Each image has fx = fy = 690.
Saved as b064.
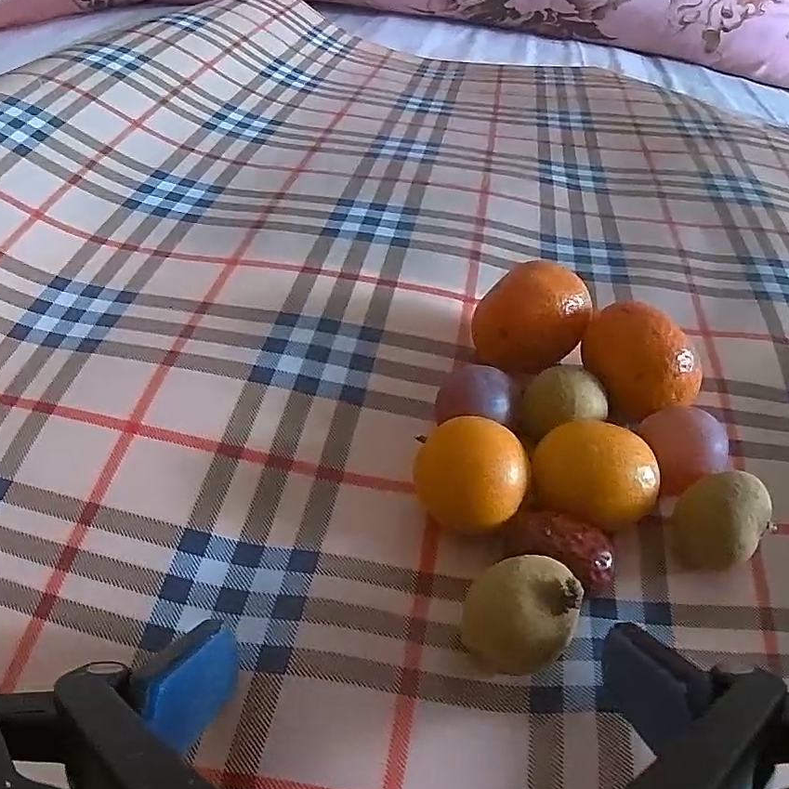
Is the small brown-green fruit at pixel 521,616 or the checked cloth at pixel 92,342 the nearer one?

The small brown-green fruit.

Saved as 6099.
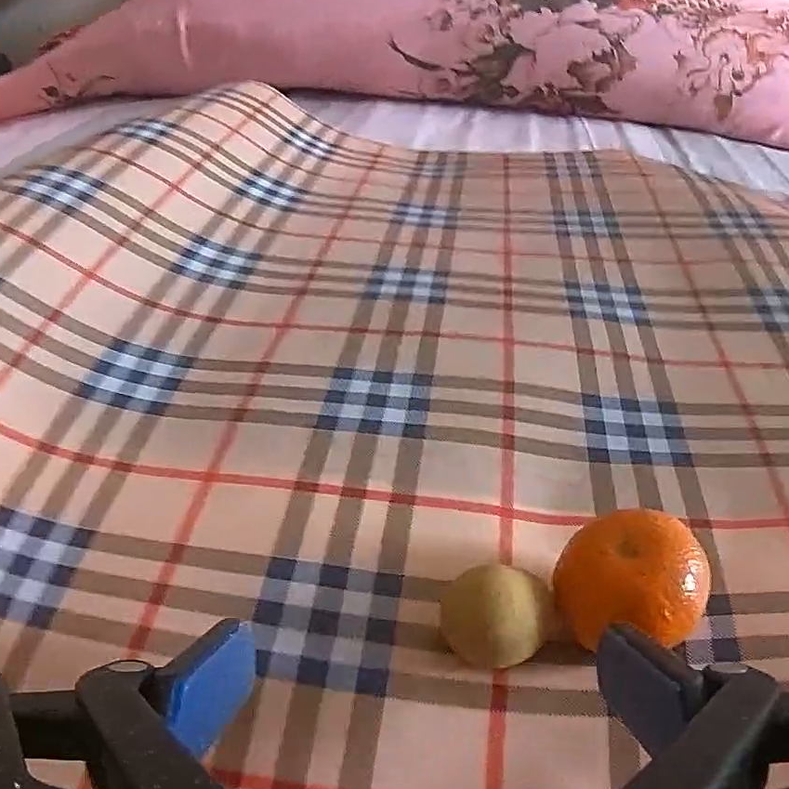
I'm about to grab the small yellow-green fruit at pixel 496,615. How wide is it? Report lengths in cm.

3.0 cm.

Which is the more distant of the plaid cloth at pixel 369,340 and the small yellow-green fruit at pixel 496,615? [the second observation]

The plaid cloth.

